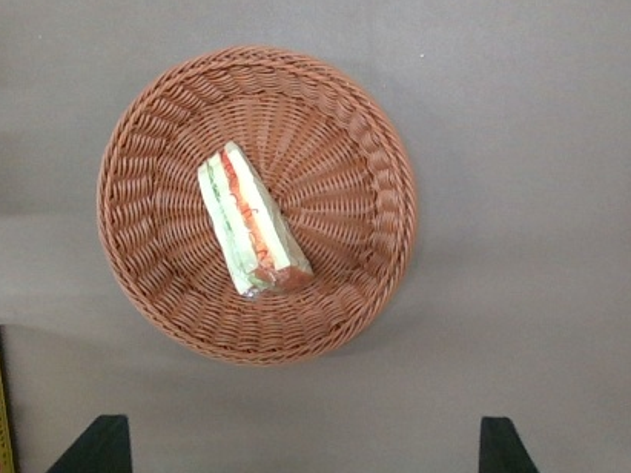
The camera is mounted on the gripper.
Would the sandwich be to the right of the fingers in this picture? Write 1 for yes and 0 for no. 0
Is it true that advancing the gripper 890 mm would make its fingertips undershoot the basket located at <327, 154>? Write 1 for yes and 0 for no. 0
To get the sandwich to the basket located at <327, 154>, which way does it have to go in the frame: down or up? Up.
